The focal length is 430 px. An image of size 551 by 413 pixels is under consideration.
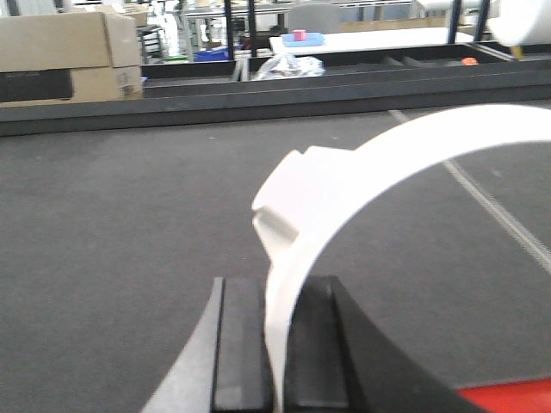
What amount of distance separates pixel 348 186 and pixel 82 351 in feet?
1.638

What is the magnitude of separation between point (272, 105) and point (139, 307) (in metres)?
0.738

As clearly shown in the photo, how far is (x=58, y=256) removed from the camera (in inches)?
26.29

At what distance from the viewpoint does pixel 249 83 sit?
131.9 cm

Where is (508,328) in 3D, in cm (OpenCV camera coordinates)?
(26.0, 15.0, 48.1)

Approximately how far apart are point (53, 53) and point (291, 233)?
1.212 m

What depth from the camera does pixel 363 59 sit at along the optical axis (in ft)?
6.053

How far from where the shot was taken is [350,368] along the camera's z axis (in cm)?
7.8

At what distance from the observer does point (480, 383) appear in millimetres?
419

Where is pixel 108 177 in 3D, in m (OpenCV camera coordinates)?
(-0.349, -0.034, 0.906)

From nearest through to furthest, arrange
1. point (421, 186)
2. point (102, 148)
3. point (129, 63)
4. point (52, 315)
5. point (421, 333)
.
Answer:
point (421, 333) < point (52, 315) < point (421, 186) < point (102, 148) < point (129, 63)

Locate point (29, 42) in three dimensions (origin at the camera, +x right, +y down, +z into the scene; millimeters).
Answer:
(-617, -382, 1089)

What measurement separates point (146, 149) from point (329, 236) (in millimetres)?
993

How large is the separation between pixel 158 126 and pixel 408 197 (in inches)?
28.37

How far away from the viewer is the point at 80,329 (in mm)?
527

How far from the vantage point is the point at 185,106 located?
3.737 ft

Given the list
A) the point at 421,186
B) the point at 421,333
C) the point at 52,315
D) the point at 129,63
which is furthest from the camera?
the point at 129,63

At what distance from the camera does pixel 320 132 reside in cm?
107.0

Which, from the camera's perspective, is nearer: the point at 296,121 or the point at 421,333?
the point at 421,333

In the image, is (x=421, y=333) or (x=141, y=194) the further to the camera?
(x=141, y=194)

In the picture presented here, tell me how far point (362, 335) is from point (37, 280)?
64.6cm

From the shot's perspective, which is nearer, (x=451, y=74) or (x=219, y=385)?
(x=219, y=385)

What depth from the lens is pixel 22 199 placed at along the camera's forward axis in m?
0.846
